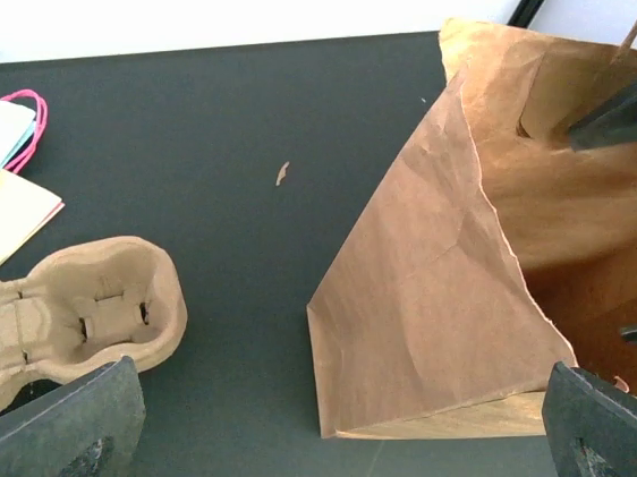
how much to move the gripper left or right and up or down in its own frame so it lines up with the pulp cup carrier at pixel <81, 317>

left 8.4 in; down 5.6 in

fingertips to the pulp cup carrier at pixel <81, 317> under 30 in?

yes

